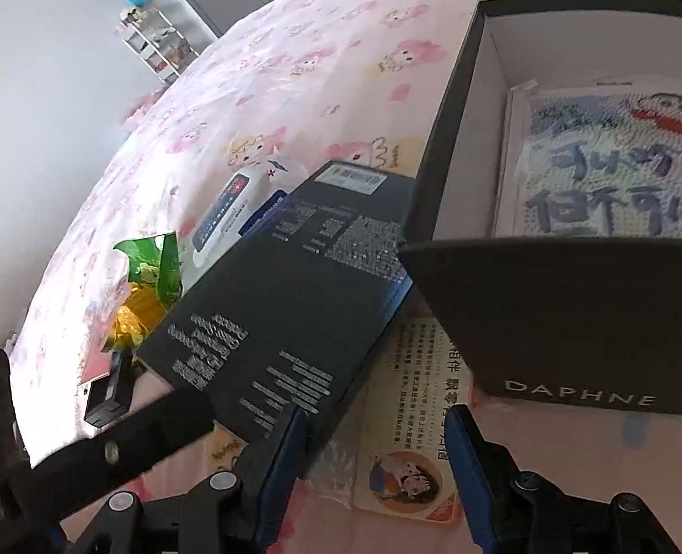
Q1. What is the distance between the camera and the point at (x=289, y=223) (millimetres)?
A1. 202 millimetres

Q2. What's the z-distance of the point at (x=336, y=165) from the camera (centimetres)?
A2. 24.1 centimetres

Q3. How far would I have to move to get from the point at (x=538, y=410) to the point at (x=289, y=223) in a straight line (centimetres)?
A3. 16.4 centimetres

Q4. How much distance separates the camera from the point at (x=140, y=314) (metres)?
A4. 0.280 metres

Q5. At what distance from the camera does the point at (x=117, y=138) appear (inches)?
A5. 76.9 inches

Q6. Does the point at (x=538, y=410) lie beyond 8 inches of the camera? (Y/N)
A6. N

